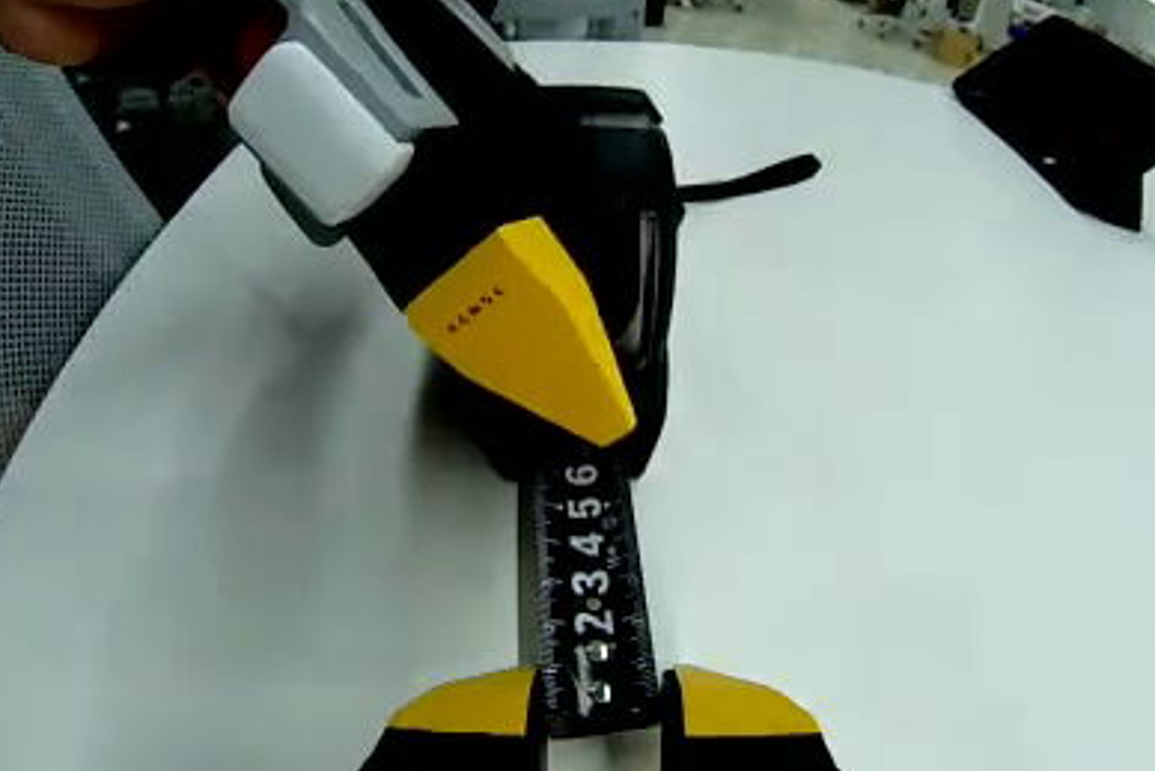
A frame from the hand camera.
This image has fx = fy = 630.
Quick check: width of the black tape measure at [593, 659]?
approx. 23 mm
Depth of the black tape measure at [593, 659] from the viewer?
approx. 113 mm
